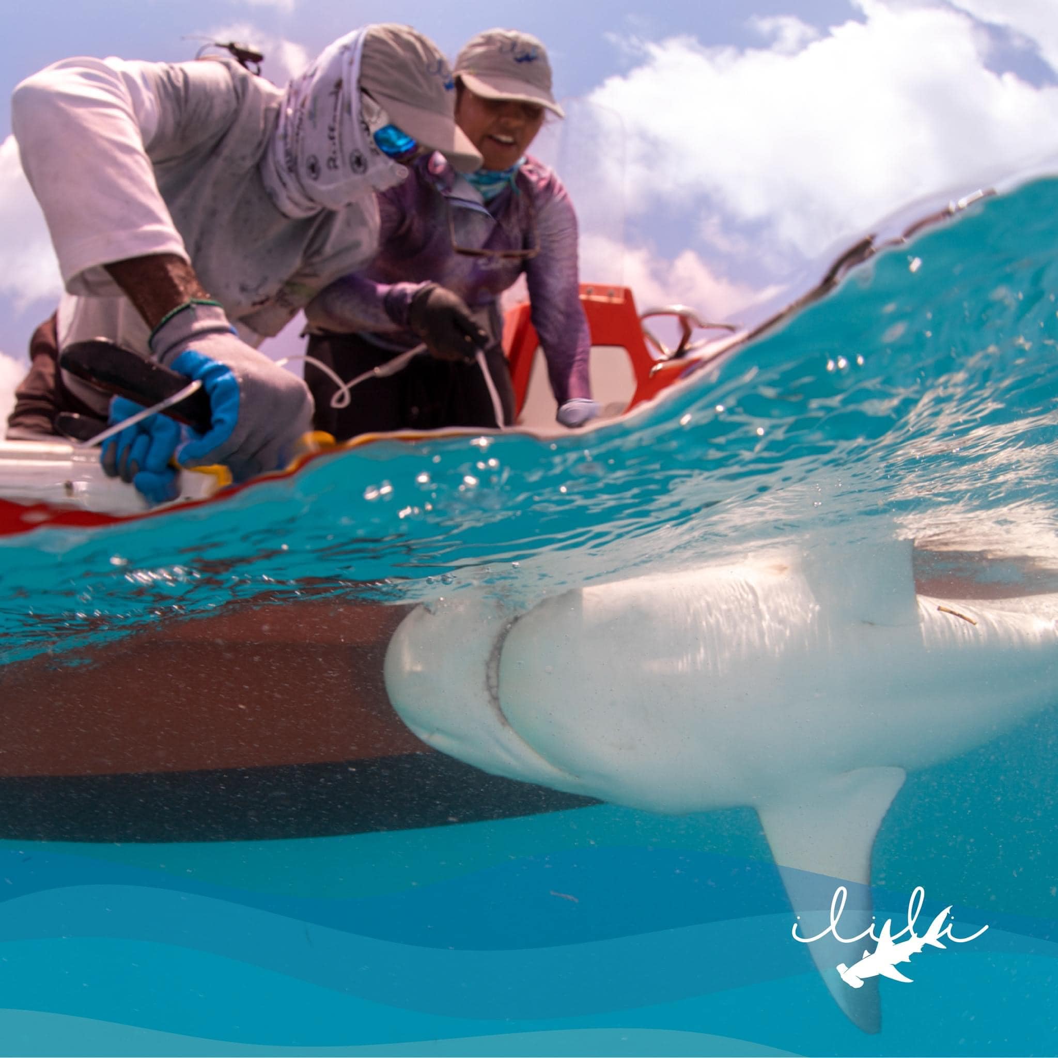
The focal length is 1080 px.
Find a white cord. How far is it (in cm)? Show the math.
Pixel: (388, 370)
Opposite edges: (276, 362), (494, 385)
Apparent size = √((494 - 276)² + (385 - 362)²) = 219 px
Physical size ≈ 32.2 cm
Depth = focal length · physical size / apparent size = 1080 · 32.2 / 219 = 158.8 cm
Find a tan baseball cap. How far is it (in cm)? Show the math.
Pixel: (416, 90)
Opposite edges: (371, 26), (471, 171)
Apparent size = √((471 - 371)² + (171 - 26)²) = 176 px
Physical size ≈ 24.7 cm
Depth = focal length · physical size / apparent size = 1080 · 24.7 / 176 = 151.6 cm
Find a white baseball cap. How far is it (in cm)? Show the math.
Pixel: (507, 68)
Opposite edges: (463, 50), (564, 111)
Apparent size = √((564 - 463)² + (111 - 50)²) = 118 px
Physical size ≈ 18.5 cm
Depth = focal length · physical size / apparent size = 1080 · 18.5 / 118 = 169.3 cm
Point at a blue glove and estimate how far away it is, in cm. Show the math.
Pixel: (233, 393)
Opposite edges: (178, 309), (283, 468)
Apparent size = √((283 - 178)² + (468 - 309)²) = 191 px
Physical size ≈ 21.3 cm
Depth = focal length · physical size / apparent size = 1080 · 21.3 / 191 = 120.4 cm
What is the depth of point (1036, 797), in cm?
195.4
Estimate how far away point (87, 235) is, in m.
1.248
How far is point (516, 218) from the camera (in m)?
1.891
